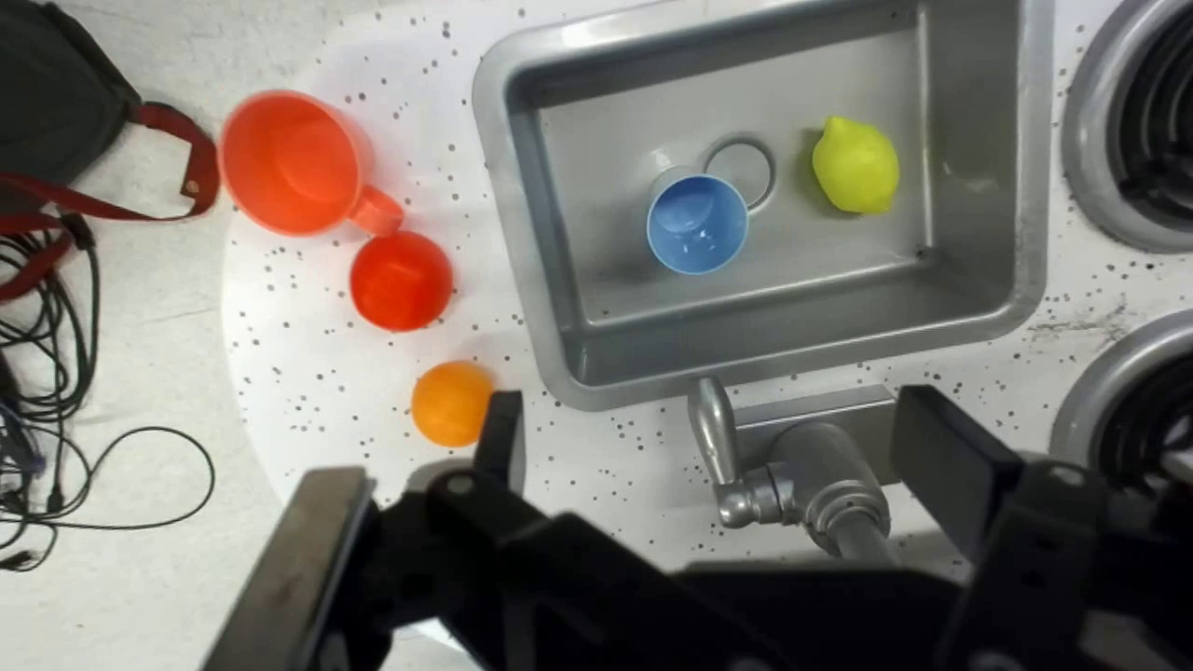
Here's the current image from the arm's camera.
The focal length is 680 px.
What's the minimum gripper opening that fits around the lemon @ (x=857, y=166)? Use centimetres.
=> 4.4 cm
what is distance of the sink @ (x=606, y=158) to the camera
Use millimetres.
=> 373 mm
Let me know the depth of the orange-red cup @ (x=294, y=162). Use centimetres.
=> 31.1 cm
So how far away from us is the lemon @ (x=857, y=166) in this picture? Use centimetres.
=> 34.9 cm
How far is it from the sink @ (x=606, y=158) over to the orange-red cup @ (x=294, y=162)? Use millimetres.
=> 157 mm
